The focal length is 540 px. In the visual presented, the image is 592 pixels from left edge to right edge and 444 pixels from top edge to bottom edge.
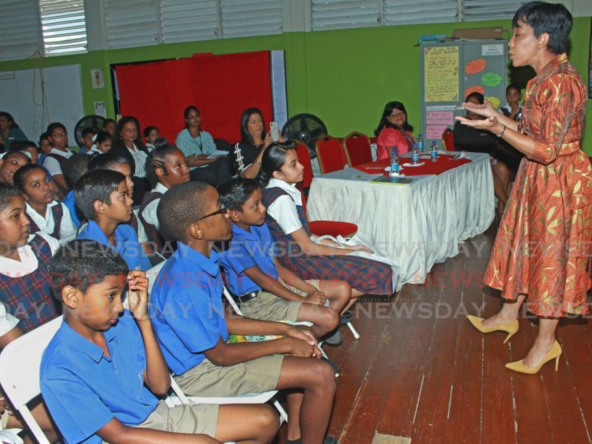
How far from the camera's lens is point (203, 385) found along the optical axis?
1728 millimetres

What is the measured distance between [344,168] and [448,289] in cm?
156

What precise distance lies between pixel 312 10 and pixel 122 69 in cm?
304

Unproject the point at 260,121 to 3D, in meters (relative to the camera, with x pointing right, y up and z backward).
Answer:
(-0.30, 0.84, -4.54)

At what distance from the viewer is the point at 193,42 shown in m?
7.92

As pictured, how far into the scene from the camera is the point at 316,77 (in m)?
7.58

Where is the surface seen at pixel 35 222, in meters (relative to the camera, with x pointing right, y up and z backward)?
(-1.37, 0.00, -2.85)

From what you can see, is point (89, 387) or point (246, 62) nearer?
point (89, 387)

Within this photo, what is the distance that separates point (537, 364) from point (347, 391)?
892 millimetres

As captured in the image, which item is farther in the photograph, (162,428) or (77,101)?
(77,101)

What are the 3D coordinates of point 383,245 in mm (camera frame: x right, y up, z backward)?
(604, -161, -3701)

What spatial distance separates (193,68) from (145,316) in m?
6.99

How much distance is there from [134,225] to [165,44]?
5.74m

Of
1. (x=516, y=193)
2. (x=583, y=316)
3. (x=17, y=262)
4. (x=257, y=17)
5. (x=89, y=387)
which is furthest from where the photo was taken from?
(x=257, y=17)

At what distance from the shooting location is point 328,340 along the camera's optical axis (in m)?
2.87

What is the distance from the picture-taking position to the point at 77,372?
1.31 m

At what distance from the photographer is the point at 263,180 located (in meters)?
3.03

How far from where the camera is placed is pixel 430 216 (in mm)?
3828

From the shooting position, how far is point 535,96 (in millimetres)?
2310

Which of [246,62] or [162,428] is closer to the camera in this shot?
[162,428]

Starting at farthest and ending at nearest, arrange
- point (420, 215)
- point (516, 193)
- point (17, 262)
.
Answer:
point (420, 215)
point (516, 193)
point (17, 262)

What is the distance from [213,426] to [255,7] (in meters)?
7.01

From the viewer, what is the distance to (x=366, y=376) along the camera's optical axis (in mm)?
2540
